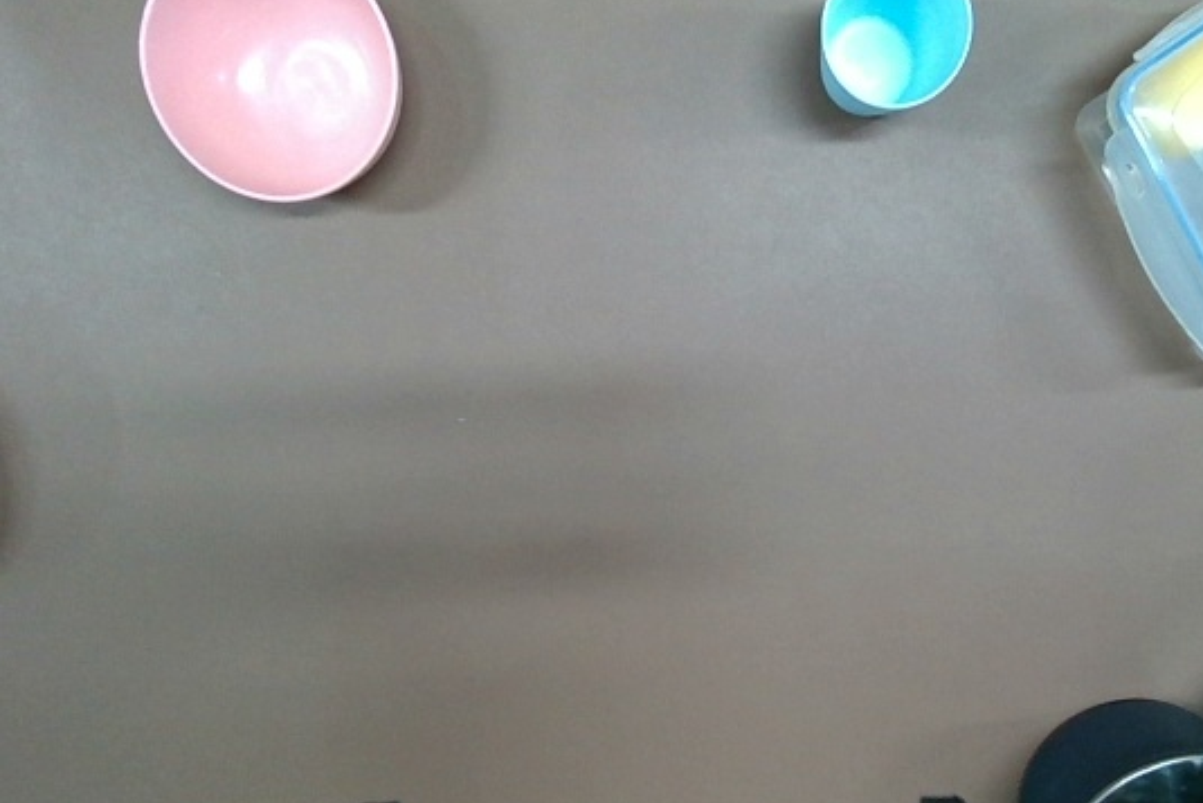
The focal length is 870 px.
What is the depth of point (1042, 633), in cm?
60.5
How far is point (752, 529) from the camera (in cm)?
58.3
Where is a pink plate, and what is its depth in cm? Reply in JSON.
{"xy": [266, 46], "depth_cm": 49.8}
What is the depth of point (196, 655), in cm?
59.6
